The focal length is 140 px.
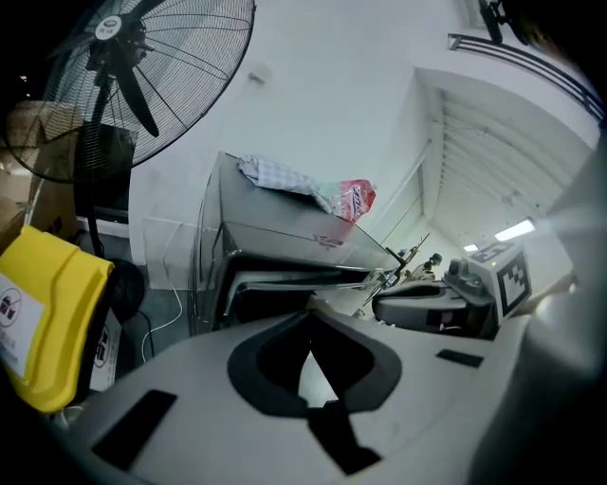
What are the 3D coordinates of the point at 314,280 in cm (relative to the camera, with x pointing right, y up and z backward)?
(0.8, -4.1, -14.3)

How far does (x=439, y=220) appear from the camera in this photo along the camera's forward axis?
369.5 cm

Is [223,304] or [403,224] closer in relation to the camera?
[223,304]

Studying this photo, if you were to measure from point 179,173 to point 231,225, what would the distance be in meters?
0.73

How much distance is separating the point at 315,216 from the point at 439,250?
5.53m

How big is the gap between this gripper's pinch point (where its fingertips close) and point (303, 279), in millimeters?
33

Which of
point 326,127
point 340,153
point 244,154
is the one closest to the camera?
point 244,154

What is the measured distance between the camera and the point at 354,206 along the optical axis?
53.8 centimetres

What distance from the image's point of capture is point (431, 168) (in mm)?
2031

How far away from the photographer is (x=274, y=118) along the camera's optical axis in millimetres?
579

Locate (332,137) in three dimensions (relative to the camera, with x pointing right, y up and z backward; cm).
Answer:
(16.8, 67.6, -80.8)

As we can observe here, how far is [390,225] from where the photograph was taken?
305.3 cm

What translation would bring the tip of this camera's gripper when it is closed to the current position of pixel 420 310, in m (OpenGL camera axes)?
(0.111, -0.019, -0.007)

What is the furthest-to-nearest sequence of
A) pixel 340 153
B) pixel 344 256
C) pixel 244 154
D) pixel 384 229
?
pixel 384 229 → pixel 340 153 → pixel 244 154 → pixel 344 256

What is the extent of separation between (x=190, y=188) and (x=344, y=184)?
27.26 inches

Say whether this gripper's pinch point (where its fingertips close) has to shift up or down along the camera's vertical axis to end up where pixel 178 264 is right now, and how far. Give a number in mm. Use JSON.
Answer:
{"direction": "down", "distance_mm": 71}

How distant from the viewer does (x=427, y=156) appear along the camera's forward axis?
179.6 cm

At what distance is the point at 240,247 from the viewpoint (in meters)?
0.10

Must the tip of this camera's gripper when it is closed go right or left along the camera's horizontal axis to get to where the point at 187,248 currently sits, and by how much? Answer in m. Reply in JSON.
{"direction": "left", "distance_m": 0.586}

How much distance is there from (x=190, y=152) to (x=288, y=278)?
2.495ft

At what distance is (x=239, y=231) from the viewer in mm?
104

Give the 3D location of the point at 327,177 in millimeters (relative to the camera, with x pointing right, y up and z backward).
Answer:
(158, 477, -1014)

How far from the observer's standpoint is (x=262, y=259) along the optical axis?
0.11m

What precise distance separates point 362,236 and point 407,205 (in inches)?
131.68

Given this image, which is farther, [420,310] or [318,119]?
[318,119]

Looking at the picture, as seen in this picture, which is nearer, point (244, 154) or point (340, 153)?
point (244, 154)

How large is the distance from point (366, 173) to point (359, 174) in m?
0.10
